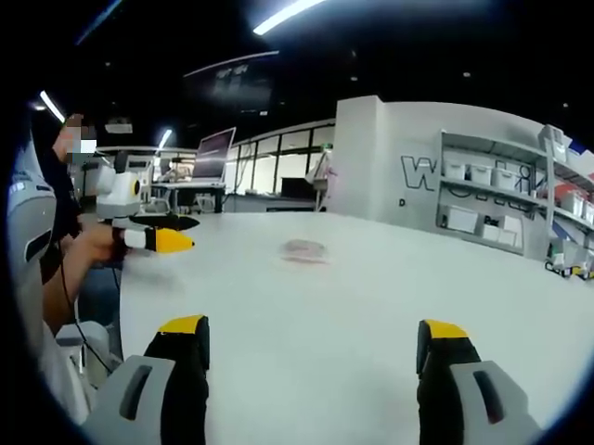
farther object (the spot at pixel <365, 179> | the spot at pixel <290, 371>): the spot at pixel <365, 179>
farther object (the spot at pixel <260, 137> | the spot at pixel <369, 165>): the spot at pixel <260, 137>
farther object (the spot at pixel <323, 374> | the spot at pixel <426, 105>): the spot at pixel <426, 105>
